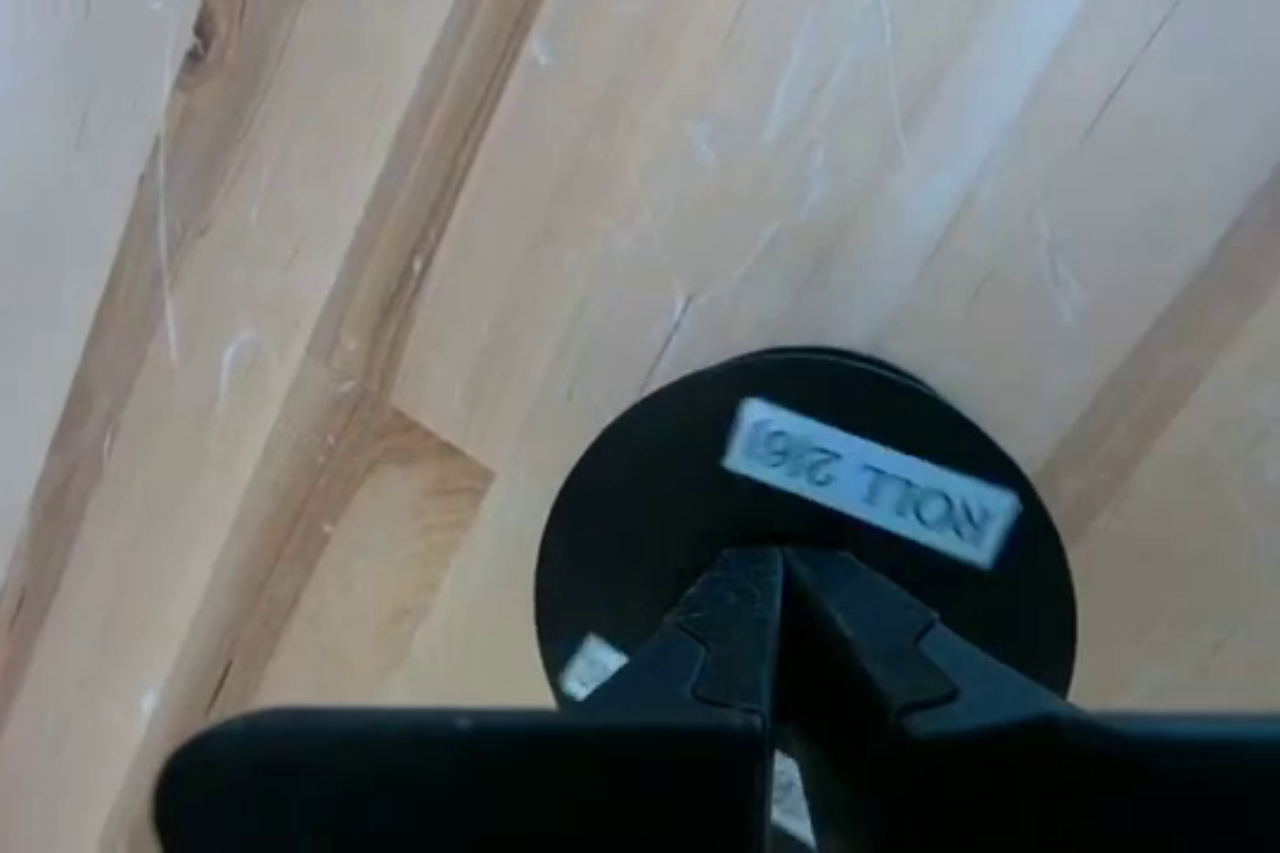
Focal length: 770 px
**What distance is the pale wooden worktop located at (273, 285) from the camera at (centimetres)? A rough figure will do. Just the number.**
14

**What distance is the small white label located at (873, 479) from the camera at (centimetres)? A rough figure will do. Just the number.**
9

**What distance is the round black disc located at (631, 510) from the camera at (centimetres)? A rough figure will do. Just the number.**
10

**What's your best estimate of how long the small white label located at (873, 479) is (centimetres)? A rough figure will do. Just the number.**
4

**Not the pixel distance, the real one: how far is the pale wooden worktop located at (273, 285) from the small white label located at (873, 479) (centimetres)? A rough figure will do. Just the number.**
11

